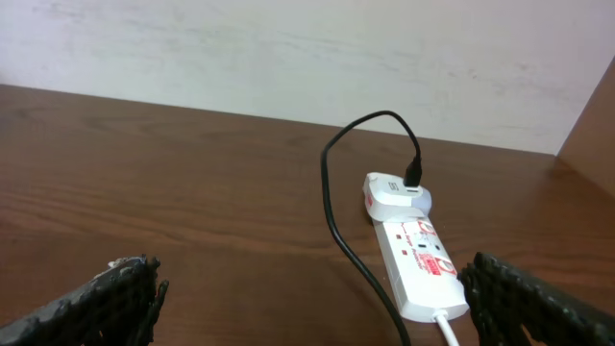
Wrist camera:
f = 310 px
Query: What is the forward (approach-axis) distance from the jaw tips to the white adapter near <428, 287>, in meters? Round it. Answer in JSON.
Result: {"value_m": 0.13}
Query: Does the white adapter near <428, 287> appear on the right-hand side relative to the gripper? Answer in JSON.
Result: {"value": true}
